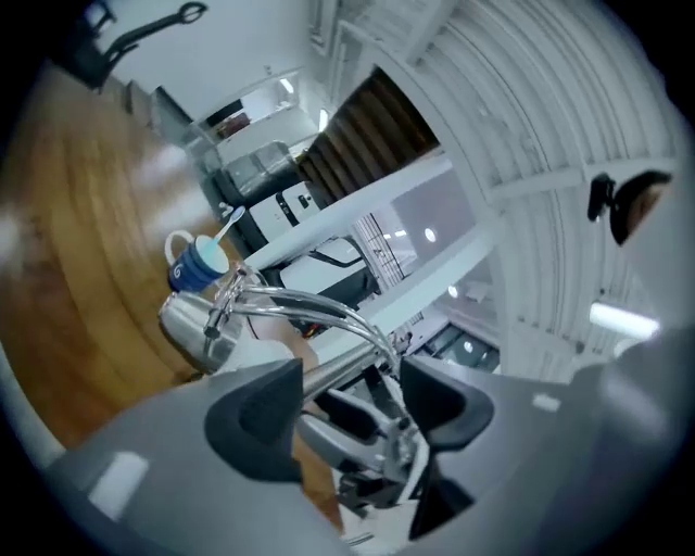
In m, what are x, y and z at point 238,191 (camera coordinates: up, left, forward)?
(1.073, 1.377, 1.663)

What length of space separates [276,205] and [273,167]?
59.7cm

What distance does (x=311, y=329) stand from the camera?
143.8 centimetres

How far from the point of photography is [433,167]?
130.9 cm

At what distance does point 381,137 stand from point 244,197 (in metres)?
1.907

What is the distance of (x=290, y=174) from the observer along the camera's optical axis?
6.103 feet

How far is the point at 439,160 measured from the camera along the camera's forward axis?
4.263 feet

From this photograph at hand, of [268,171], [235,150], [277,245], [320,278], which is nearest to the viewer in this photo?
[277,245]

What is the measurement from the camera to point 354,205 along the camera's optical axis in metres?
1.222

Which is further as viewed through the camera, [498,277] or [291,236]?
[498,277]

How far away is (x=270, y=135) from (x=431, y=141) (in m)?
2.759

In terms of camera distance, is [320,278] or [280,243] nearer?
[280,243]

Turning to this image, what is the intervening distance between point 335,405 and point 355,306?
1.396m

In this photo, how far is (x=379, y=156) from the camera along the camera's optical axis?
73.65 inches

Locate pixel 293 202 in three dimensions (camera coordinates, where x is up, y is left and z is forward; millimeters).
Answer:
(850, 627, 1692)

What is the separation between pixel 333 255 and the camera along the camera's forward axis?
1.506 metres

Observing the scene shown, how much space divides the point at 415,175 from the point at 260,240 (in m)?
1.716

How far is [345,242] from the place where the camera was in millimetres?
1549

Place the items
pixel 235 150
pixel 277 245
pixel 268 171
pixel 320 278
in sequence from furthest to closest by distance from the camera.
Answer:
pixel 235 150 > pixel 268 171 > pixel 320 278 > pixel 277 245

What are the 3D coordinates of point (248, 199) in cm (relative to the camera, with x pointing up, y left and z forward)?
(99.2, 127.4, 175.0)

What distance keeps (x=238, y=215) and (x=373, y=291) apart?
1.413 meters

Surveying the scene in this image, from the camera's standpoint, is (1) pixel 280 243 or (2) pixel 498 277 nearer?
(1) pixel 280 243

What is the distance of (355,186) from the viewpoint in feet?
7.683
